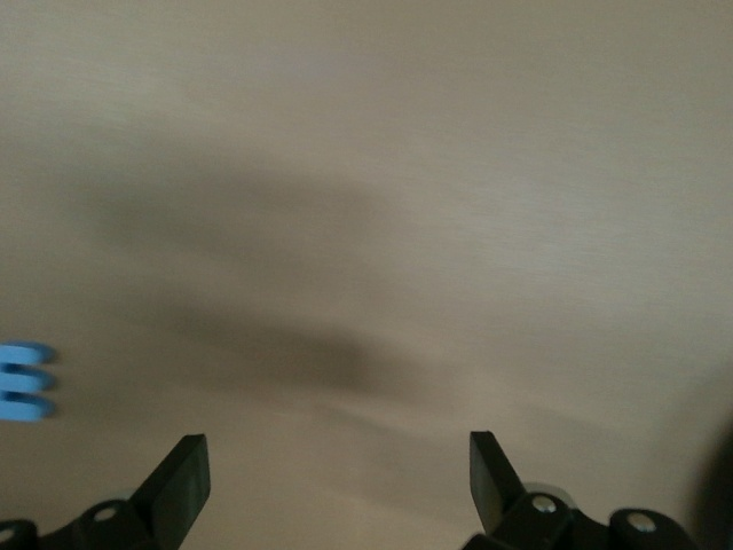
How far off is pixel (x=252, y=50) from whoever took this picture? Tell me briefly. From where the picture was taken, pixel (x=252, y=50) is about 0.190 m away.
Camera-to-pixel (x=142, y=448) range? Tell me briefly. From where the picture was taken, pixel (x=142, y=448) is about 0.216 m away.
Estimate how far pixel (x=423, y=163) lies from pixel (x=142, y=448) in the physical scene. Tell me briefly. The actual distance between pixel (x=142, y=448) and pixel (x=423, y=163) is close to 0.192 m.
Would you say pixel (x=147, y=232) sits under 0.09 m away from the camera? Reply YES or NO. NO.
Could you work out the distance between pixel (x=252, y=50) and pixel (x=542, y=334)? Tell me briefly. The actual distance between pixel (x=252, y=50) and pixel (x=542, y=334) is close to 0.183 m.
